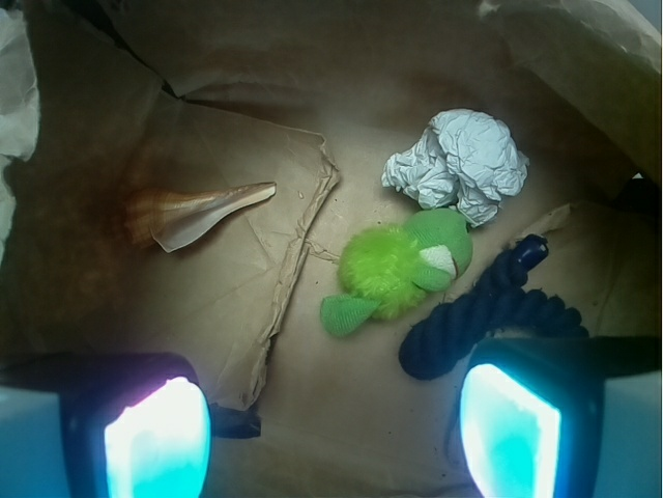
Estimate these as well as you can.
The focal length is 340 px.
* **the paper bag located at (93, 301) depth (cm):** 20
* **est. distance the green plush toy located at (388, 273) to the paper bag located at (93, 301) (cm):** 17
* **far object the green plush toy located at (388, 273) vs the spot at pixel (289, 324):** spot at pixel (289, 324)
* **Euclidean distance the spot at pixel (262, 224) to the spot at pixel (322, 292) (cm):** 5
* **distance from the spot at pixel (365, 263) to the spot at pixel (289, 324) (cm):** 7
